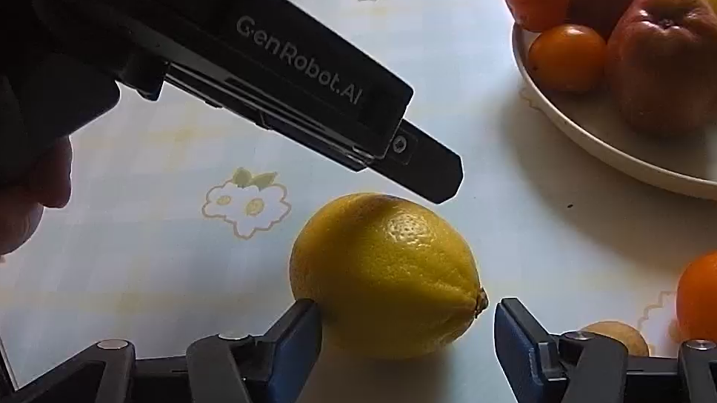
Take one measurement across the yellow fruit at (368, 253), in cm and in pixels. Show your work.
Actual size ≈ 4.8 cm
Endpoints: (328, 204), (442, 346)
Size in the image = √((442 - 328)² + (346 - 204)²) = 182 px
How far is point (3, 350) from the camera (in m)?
0.207
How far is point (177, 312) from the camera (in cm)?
21.7
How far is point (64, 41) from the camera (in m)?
0.112
